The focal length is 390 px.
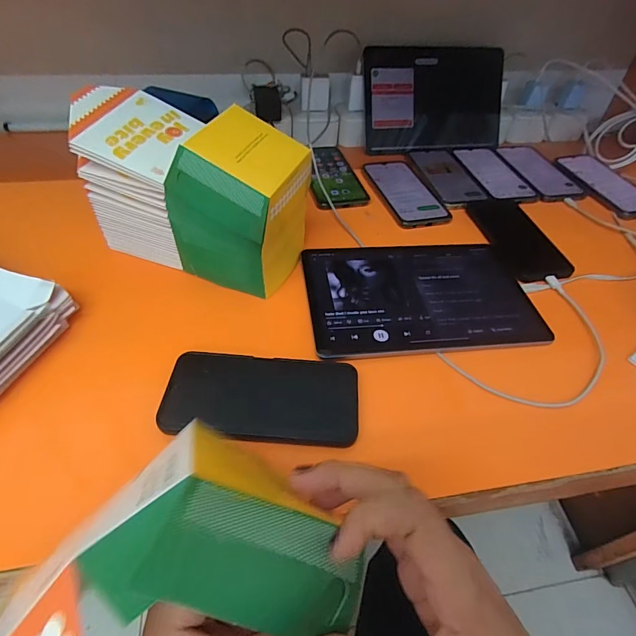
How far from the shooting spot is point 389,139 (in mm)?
677

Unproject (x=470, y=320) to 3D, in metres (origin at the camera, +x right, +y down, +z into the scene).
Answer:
(0.162, 0.003, 0.419)

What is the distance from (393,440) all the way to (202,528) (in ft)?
0.70

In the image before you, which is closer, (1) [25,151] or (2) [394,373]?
(2) [394,373]

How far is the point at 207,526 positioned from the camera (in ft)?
0.49

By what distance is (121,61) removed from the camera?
64.9 centimetres

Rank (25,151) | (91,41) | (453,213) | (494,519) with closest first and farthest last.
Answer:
(453,213) < (91,41) < (25,151) < (494,519)

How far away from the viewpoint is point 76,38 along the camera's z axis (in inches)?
24.06

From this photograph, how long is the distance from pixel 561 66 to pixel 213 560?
0.92 meters

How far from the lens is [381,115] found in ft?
2.17

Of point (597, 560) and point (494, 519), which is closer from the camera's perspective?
point (597, 560)

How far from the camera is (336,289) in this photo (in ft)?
1.44

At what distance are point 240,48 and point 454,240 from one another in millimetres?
476

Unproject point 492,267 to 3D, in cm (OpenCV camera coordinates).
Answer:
(21.7, -6.2, 48.9)

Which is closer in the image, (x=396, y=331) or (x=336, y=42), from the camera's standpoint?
(x=396, y=331)

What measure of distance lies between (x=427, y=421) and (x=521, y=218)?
0.37 metres

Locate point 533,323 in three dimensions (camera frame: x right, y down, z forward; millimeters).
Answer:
(231, 6, 422)

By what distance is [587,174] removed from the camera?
0.64m

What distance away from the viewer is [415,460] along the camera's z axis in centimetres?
31.9

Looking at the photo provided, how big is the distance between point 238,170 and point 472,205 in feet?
1.23

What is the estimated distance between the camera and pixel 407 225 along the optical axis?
537mm

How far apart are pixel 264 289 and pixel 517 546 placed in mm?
1053

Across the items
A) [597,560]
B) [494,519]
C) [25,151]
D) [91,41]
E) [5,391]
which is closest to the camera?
[5,391]
